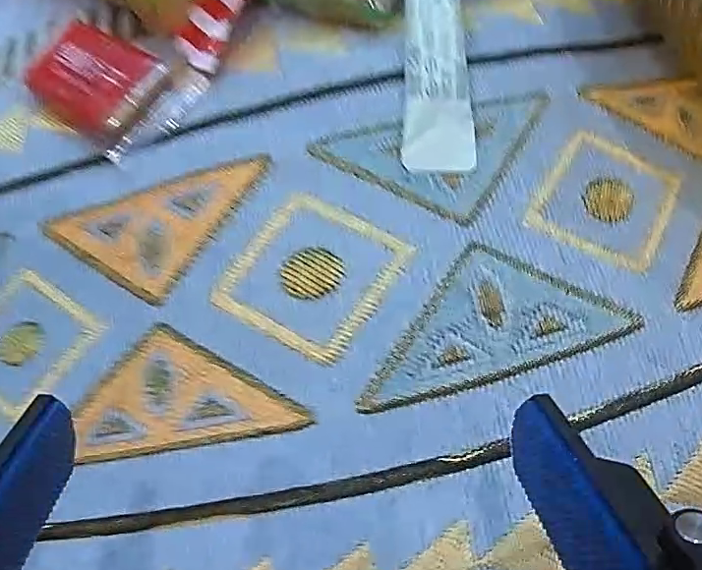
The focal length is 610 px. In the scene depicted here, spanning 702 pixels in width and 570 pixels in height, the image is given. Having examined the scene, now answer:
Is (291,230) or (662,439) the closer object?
(662,439)

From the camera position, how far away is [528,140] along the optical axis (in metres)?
0.199

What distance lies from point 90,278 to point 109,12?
5.33 inches

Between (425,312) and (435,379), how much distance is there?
0.021 metres

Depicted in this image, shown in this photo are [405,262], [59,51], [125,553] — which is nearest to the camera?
[125,553]

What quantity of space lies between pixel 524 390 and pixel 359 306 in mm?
55

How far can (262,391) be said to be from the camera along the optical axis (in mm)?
173

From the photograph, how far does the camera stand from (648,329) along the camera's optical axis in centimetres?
17.0

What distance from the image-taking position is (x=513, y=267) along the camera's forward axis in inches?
7.16

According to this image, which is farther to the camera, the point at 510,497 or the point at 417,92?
the point at 417,92

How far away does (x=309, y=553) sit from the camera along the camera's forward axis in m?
0.152

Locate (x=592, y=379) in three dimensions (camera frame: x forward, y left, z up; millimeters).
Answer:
(166, -70, -28)

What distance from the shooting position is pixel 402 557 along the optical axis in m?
0.151

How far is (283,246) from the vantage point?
0.190 m

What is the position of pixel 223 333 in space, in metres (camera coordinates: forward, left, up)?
(0.181, 0.038, -0.015)

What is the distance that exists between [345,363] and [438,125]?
86 millimetres

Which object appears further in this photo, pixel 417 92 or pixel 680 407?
pixel 417 92

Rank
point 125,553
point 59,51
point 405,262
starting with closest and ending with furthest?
1. point 125,553
2. point 405,262
3. point 59,51

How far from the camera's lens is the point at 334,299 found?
0.183 meters

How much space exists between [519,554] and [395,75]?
0.165m

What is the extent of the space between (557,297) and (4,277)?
187 millimetres

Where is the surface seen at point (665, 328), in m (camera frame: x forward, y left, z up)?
(0.169, -0.097, -0.015)

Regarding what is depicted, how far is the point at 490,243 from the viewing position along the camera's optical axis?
7.31 inches
